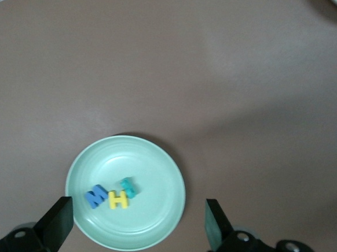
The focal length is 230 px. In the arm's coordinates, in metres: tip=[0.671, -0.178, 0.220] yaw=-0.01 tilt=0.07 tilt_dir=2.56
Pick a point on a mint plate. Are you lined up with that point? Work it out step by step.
Mint plate: at (146, 215)
Where the gripper would land: (155, 155)
Error right in the image ~ -0.019 m
Error up in the image ~ -0.106 m
Image right, in the arm's axes = (cos(yaw), sin(yaw)) = (cos(-0.01), sin(-0.01)) = (1.000, -0.010)
Image up, in the arm's axes = (-sin(yaw), cos(yaw)) = (0.010, 1.000)
Move = error right * image right + error up * image up = -0.019 * (1.000, -0.010) + (-0.106) * (0.010, 1.000) = (-0.020, -0.106) m
Target = tip + move = (0.671, -0.178) + (-0.020, -0.106) = (0.651, -0.284) m
Length of the move = sqrt((-0.020)**2 + (-0.106)**2) = 0.108 m
Lined up (within 0.02 m)? 0.108 >= 0.02, so no
